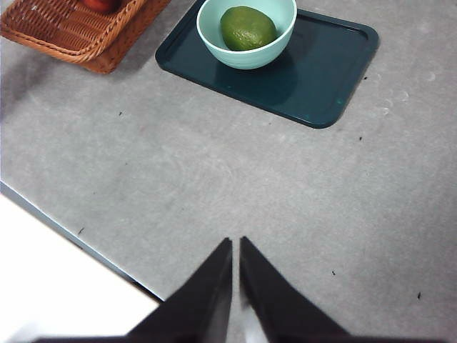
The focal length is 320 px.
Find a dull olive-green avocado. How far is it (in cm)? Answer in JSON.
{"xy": [247, 28], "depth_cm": 38.8}
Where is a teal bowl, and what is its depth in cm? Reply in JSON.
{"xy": [278, 43], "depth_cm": 36.8}
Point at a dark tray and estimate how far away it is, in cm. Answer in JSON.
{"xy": [320, 79], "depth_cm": 39.9}
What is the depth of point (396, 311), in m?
0.284
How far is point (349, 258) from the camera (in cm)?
30.9
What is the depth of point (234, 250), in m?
0.327
